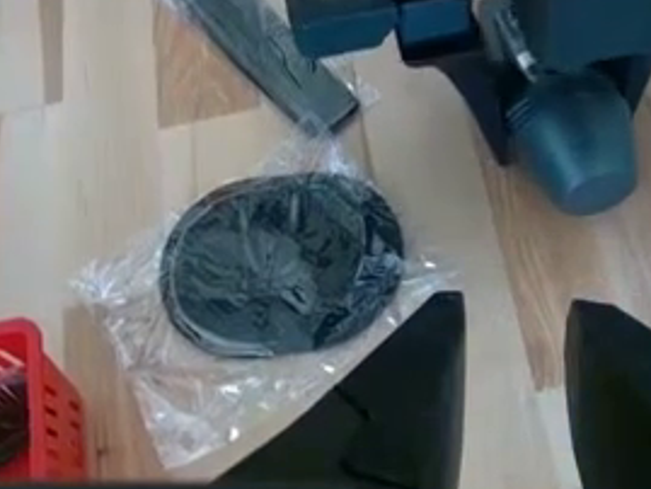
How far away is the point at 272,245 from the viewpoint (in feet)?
1.053

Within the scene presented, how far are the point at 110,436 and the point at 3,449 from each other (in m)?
0.037

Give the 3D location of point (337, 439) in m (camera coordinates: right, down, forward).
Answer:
(0.001, 0.016, 0.066)

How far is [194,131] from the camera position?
355 mm

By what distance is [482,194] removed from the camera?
0.317 m

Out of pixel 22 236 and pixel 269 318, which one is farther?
pixel 22 236

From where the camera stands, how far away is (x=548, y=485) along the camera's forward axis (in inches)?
10.78

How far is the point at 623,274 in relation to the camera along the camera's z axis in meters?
0.293

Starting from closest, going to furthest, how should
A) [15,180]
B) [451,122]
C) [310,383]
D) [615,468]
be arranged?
[615,468], [310,383], [451,122], [15,180]

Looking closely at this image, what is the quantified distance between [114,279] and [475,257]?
0.482ft

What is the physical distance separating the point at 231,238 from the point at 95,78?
0.112 m

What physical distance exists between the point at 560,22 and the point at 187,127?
0.666 ft

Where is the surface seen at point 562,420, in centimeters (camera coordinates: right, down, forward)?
(8.6, 6.4, 28.0)

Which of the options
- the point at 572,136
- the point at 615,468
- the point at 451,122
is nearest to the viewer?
the point at 615,468

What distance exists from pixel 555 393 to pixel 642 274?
0.058 m

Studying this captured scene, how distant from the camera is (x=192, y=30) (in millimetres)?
375

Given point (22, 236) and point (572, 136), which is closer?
point (572, 136)

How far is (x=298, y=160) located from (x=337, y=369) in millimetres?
92

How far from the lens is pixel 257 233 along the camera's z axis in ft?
1.066

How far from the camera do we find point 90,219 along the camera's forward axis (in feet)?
1.149

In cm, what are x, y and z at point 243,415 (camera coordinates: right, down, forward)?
(-2.9, 6.3, 30.6)

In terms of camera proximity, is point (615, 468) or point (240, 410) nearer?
point (615, 468)

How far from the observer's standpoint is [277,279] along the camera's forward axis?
31.5 cm
